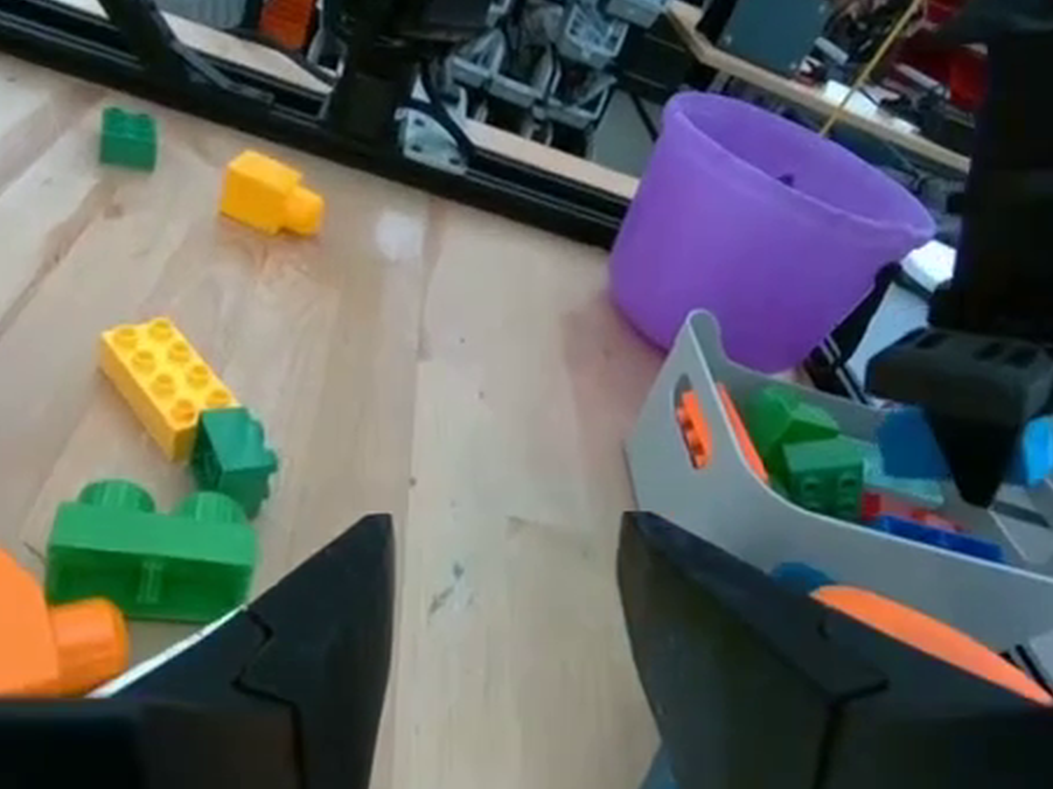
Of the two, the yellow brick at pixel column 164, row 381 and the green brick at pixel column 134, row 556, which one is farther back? the yellow brick
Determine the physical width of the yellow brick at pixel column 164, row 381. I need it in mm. about 36 mm
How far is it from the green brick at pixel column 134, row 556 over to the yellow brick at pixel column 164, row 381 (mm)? about 94 mm
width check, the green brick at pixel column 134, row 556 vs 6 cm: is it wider no
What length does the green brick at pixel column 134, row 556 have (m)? about 0.062 m
